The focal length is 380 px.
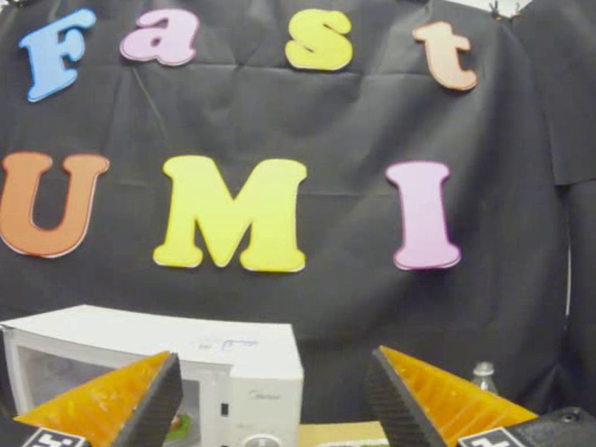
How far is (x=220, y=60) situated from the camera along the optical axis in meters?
0.910

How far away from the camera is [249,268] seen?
0.830m

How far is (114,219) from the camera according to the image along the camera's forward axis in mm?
810

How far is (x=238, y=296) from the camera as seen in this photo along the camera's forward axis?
81.7cm

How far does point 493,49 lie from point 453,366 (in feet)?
3.525

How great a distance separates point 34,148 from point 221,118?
506 mm

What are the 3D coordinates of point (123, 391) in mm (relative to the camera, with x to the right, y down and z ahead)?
(-59, 68, 106)

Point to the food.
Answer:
[179,428]

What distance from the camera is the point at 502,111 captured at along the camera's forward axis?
0.909 metres

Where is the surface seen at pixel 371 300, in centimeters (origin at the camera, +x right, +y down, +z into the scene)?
(17.1, 20.0, 81.4)

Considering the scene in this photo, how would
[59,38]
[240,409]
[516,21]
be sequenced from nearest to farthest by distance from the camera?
[240,409]
[59,38]
[516,21]

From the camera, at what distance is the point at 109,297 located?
782 mm

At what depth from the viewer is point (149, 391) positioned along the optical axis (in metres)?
0.109

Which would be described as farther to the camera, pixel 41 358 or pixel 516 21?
pixel 516 21

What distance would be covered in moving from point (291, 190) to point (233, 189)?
0.459ft

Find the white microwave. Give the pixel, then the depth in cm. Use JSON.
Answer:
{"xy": [261, 386], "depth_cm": 36.3}

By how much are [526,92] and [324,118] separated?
665mm

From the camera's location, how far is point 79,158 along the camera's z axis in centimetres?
79.3

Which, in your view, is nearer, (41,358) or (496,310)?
(41,358)
